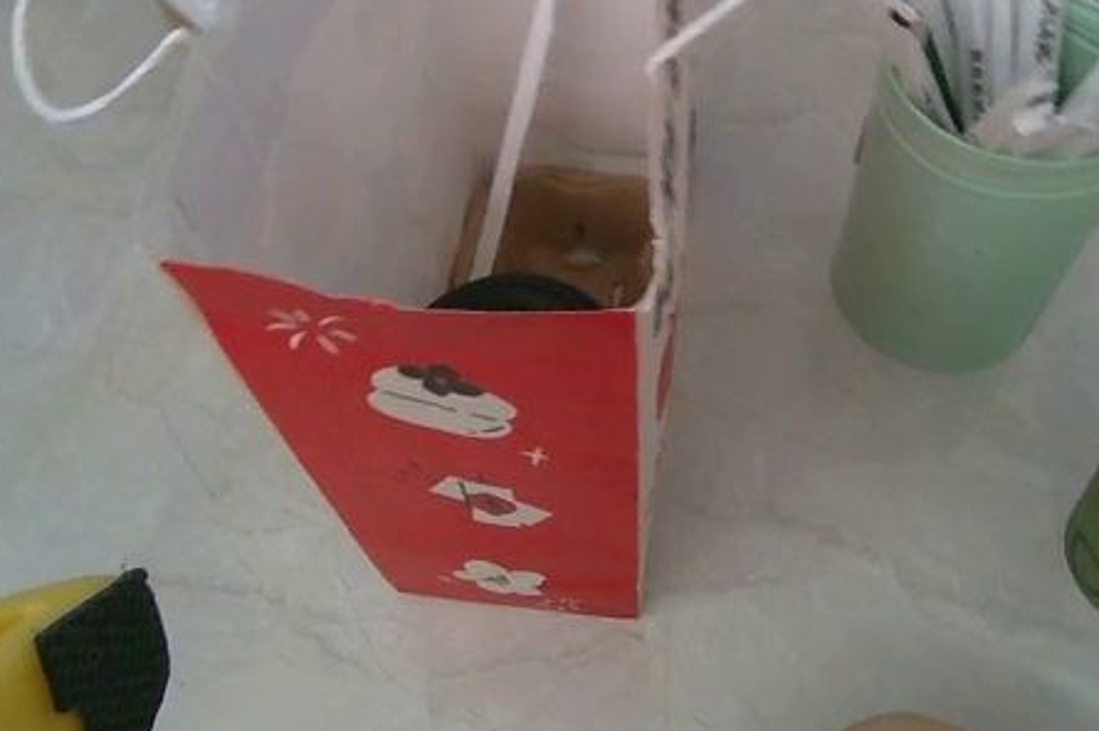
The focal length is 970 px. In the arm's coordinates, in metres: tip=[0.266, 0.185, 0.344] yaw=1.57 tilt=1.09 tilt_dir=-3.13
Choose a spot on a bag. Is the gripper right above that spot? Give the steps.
Bag: pixel (450, 8)
Spot straight below the gripper: below the picture
Offset right in the picture ≈ -0.081 m
Offset up in the picture ≈ 0.305 m
Picture right, in the arm's axes = (cos(yaw), sin(yaw)) = (cos(1.57), sin(1.57)) = (0.001, 1.000)
Picture up, in the arm's axes = (-sin(yaw), cos(yaw)) = (-1.000, 0.001)
Move = offset right × picture right + offset up × picture up = -0.081 × (0.001, 1.000) + 0.305 × (-1.000, 0.001) = (-0.305, -0.081) m
New position = tip + move = (0.266, 0.185) + (-0.305, -0.081) = (-0.039, 0.104) m
Distance to move = √((-0.305)² + (-0.081)²) = 0.316 m
Lined up (within 0.02 m)? 0.316 ≥ 0.02, so no
